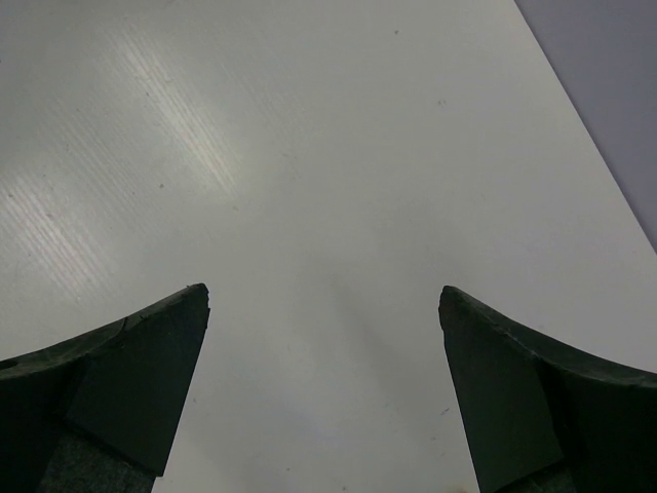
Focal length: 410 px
The camera's distance to the spot at [386, 396] comes out to 38.8 cm.
Out of the spot at [407, 334] and the spot at [584, 188], closest to the camera is the spot at [407, 334].
The depth of the spot at [508, 29] is 43.2 cm.
Looking at the spot at [147, 354] and the spot at [291, 419], the camera sits closer to the spot at [147, 354].
Taking depth into account, the spot at [147, 354] and the spot at [508, 29] are 48.1 cm apart.
